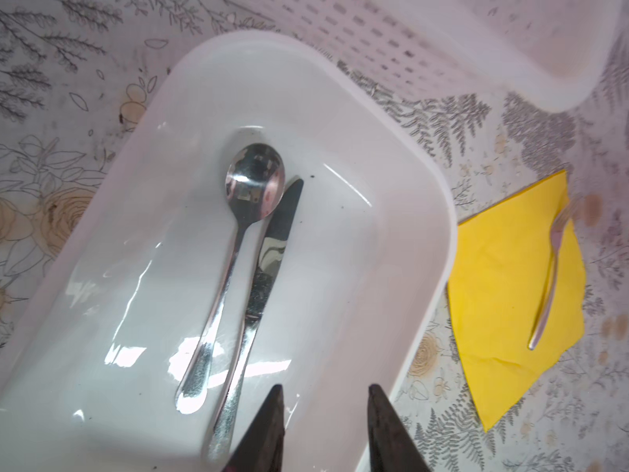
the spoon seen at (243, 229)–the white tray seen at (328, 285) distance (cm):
7.3
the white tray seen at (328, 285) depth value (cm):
19.7
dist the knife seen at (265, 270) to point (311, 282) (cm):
3.5
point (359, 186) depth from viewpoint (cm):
20.0
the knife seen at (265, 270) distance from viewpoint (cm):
18.0
